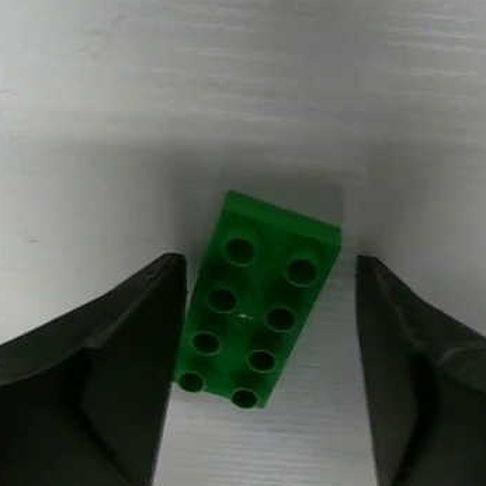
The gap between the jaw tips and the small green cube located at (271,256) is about 9 mm.
